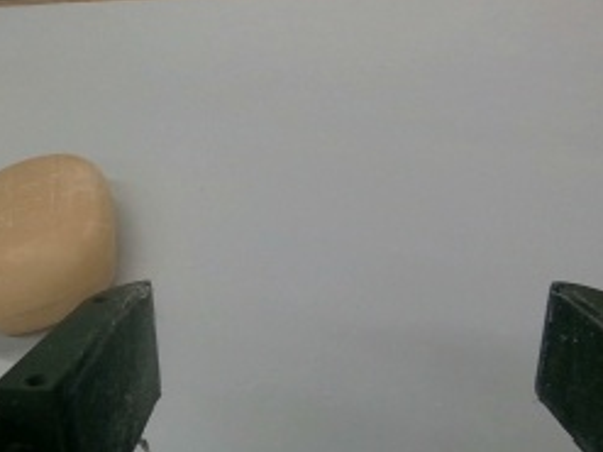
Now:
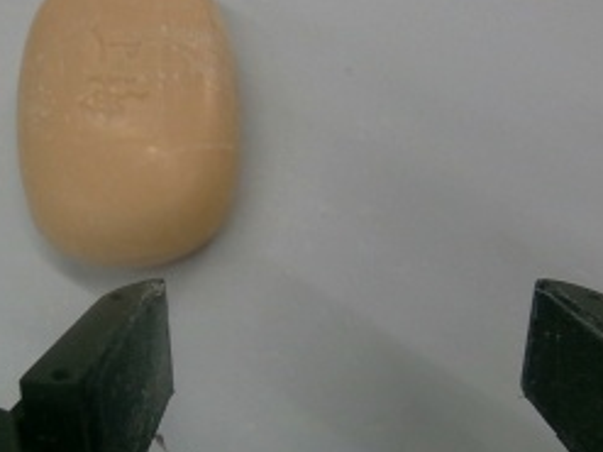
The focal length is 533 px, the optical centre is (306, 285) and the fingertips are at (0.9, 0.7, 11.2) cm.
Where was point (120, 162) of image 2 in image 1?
[23, 245]
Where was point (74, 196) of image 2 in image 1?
out of view
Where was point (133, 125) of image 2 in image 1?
[33, 224]
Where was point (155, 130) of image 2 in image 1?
[49, 224]
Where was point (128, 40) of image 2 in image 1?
[30, 184]
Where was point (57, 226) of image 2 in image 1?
out of view
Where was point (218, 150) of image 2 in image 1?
[98, 228]
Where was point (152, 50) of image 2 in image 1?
[47, 184]
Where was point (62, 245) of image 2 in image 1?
out of view
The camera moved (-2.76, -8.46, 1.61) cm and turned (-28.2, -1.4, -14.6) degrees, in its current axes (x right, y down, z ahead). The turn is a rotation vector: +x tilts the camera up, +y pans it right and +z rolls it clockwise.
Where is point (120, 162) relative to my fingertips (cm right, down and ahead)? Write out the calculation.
Same point in image 1: (23, 245)
Lens distortion: small
With the camera's turn undone = (23, 245) rotated by (28.2, 1.4, 14.6) degrees = (40, -141)
Shift in y = -141 - 162 = -303 px
Pixels from centre = -141 - 285 = -426 px
Depth = (focal length · move down - pixels from centre · move ahead) / shift = (533 · (-8.46) - (-426) · 1.61) / (-303) = (-4509.18 - (-685.86)) / (-303) = -3823.32 / (-303) = 12.6 cm
Right of the camera = (x - centre x) · depth / focal length = (120 - 306) · 12.6 / 533 = -4.4 cm
Down from the camera = (y - centre y) · depth / focal length = (162 - 285) · 12.6 / 533 = -2.9 cm
Offset = (right, down, depth) - fingertips = (-4.4, -2.9, 12.6) - (0.9, 0.7, 11.2) = (-5.3, -3.6, 1.4) cm
Between the fingers? no
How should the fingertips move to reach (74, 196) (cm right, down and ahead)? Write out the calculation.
Same point in image 1: out of view, so can't triangulate
Estimated depth ≈ 12.6 cm
Right of the camera = (x - centre x) · depth / focal length = (74 - 306) · 12.6 / 533 = -5.5 cm
Down from the camera = (y - centre y) · depth / focal length = (196 - 285) · 12.6 / 533 = -2.1 cm
Offset = (right, down, depth) - fingertips = (-5.5, -2.1, 12.6) - (0.9, 0.7, 11.2) = (-6.4, -2.8, 1.4) cm
Between the fingers? no
